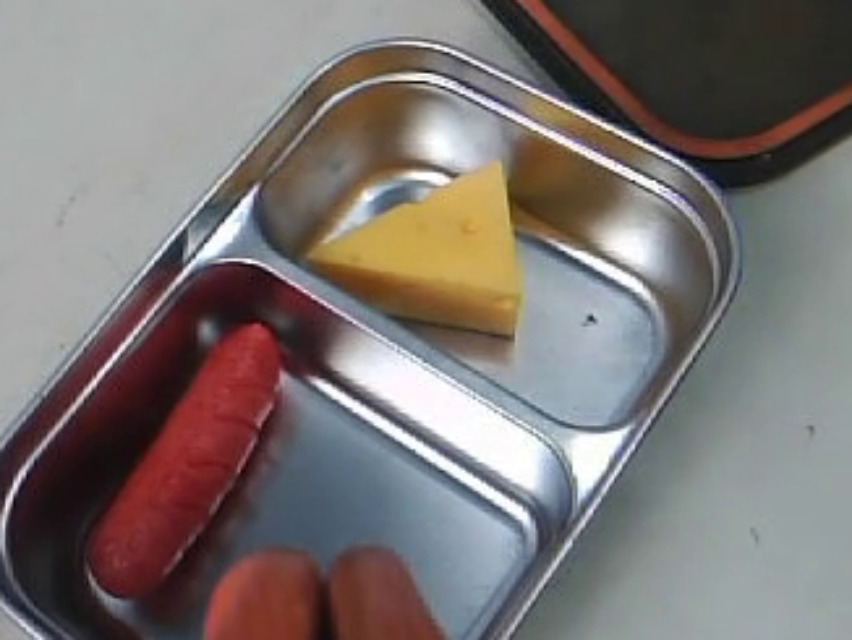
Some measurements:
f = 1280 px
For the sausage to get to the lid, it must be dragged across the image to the right.
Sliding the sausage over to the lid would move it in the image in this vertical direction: up.
